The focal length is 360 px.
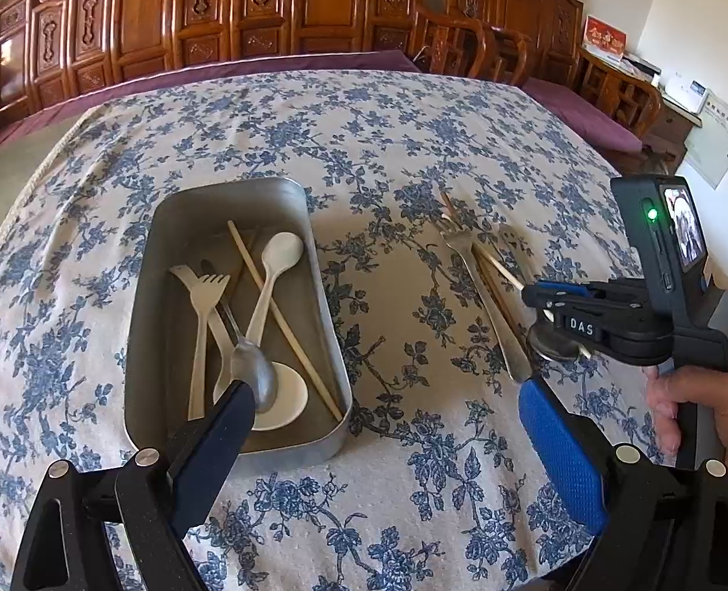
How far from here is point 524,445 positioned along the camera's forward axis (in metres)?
0.206

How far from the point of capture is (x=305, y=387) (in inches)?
7.98

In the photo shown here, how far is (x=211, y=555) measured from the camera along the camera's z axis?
0.150 metres

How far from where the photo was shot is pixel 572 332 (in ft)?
0.654

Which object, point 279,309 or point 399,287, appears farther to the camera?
point 399,287

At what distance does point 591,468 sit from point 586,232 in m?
0.378

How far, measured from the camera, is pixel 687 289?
0.414 ft

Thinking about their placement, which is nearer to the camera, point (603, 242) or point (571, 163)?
point (603, 242)

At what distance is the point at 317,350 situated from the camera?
23.9 centimetres

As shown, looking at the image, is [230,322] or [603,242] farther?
[603,242]

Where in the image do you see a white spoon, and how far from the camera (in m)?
(278,261), 0.263 m

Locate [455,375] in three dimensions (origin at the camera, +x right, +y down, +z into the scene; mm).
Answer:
(63, 56, 237)

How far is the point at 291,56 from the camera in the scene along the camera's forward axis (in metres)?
1.002

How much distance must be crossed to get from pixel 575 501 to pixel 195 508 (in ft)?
0.309

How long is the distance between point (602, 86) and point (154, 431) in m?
1.726

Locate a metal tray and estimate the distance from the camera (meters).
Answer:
(157, 261), 0.233 meters

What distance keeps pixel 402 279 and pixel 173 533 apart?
25.4 cm

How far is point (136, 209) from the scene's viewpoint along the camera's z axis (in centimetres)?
31.7

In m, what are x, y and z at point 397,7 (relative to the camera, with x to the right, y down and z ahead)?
(0.104, -1.069, 0.996)

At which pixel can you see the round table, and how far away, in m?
(388, 134), 0.442 m
